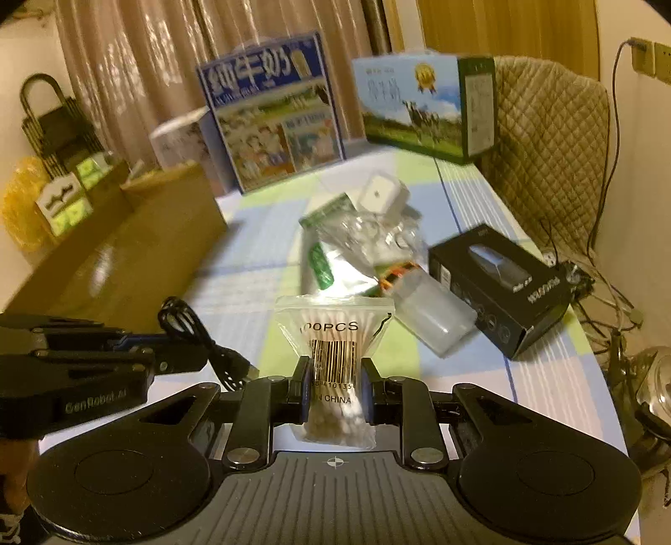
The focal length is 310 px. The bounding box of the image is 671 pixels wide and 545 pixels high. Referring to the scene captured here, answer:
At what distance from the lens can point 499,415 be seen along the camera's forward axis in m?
0.072

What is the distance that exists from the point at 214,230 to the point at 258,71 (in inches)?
11.54

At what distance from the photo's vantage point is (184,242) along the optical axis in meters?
0.395

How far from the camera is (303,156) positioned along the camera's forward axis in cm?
57.2

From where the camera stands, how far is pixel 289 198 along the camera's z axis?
53.1 centimetres

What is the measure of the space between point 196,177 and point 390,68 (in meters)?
0.406

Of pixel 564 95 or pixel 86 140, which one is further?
pixel 86 140

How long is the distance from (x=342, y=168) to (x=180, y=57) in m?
1.398

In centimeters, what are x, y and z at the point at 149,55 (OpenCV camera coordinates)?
(-101.6, -127.2, 110.9)

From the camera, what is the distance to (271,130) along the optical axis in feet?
1.699

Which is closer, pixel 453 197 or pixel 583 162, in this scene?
pixel 453 197

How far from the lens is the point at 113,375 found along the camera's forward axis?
0.331ft

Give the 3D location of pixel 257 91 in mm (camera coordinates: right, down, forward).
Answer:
(-139, -351, 460)

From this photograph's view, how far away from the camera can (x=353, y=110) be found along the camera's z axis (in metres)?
1.330

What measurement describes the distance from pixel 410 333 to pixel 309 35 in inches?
20.52

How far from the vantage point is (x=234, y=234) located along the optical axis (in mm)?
480

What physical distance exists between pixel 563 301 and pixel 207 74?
0.595 meters

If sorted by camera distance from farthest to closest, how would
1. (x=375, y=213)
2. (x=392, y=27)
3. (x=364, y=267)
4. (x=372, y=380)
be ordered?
1. (x=392, y=27)
2. (x=375, y=213)
3. (x=364, y=267)
4. (x=372, y=380)

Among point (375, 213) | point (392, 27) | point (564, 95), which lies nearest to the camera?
point (375, 213)

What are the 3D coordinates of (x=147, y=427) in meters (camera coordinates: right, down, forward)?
(-0.045, 0.033, 0.059)

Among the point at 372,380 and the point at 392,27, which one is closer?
the point at 372,380

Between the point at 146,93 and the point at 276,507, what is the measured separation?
1.975 meters

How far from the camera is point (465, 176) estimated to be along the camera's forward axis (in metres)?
0.473
